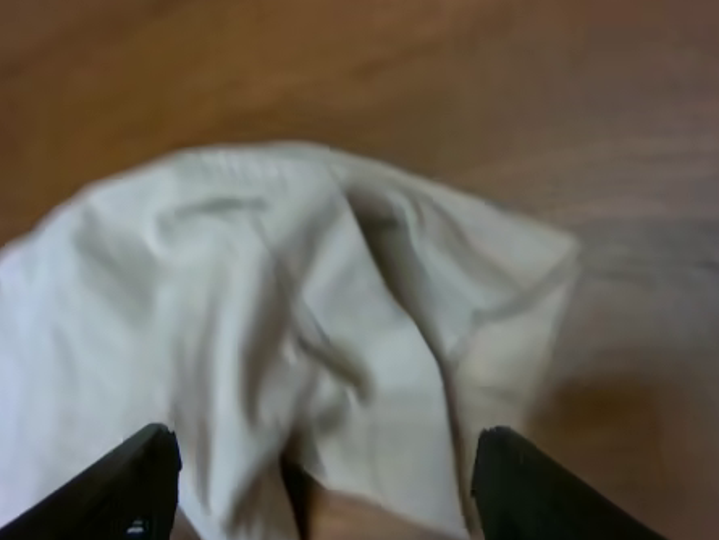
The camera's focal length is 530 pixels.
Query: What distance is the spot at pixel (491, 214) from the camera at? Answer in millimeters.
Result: 190 mm
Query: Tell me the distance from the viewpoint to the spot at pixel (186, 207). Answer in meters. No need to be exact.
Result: 0.18 m
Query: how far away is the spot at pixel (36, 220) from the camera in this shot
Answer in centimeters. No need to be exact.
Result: 31 cm
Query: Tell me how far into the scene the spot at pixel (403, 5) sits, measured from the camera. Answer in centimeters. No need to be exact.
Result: 22 cm
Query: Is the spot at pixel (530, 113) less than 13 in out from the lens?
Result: yes
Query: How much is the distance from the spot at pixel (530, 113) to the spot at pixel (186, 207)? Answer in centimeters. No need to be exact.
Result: 13 cm
